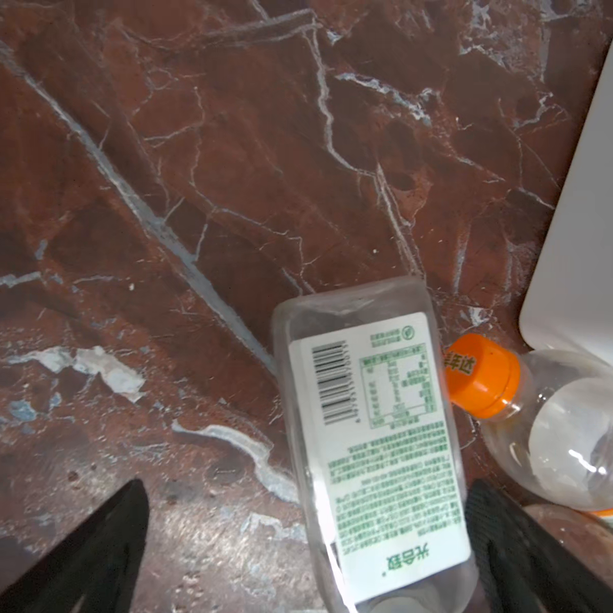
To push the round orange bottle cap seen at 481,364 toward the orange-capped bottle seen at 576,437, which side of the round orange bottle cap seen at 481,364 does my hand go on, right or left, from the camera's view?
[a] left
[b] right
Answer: a
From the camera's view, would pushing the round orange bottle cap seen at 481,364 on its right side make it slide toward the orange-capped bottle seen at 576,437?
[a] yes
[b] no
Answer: b
